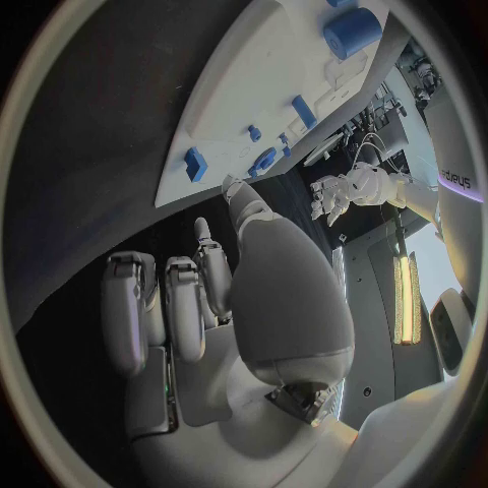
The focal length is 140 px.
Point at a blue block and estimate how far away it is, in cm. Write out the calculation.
Position in the image: (197, 165)
Endpoints: (188, 150), (200, 176)
Span in pixels = √((200 − 188)² + (176 − 150)²) = 29 px
Physical span ≈ 2.9 cm
Depth = focal length × physical span / span in pixels = 140 × 2.9 / 29 = 14.0 cm
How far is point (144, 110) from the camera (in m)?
0.07
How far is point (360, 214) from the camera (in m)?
1.91
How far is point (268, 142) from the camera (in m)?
0.24
